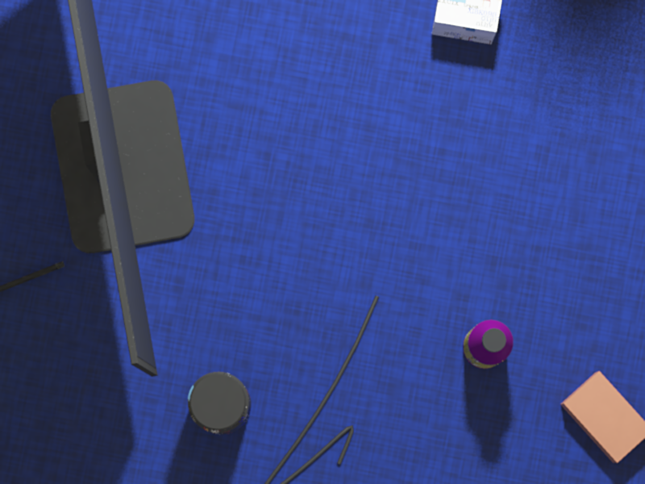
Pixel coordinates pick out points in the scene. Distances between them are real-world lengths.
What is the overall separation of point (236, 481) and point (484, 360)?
386mm

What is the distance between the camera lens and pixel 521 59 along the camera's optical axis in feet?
10.95

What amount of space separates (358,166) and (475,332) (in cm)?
31.1

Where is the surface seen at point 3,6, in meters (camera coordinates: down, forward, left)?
(-0.325, 3.340, 0.440)

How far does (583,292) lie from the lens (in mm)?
3307

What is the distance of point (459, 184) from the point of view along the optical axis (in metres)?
3.32

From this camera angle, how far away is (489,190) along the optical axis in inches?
130.68

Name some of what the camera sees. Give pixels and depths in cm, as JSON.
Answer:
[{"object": "bottle", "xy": [488, 344], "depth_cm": 311.8}]

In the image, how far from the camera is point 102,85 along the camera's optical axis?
122.57 inches

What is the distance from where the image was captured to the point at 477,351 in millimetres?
3157

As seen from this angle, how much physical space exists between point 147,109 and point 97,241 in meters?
0.19

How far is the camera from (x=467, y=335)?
10.706 ft

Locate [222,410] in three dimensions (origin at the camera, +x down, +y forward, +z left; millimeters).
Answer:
(219, 3141, 130)

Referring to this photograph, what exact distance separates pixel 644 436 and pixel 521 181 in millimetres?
385

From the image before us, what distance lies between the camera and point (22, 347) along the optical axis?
3.30 metres
